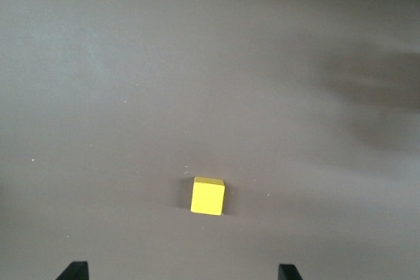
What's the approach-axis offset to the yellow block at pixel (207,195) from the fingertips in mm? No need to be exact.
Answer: Roughly 348 mm
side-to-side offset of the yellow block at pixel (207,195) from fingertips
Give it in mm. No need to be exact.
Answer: Right by 14 mm
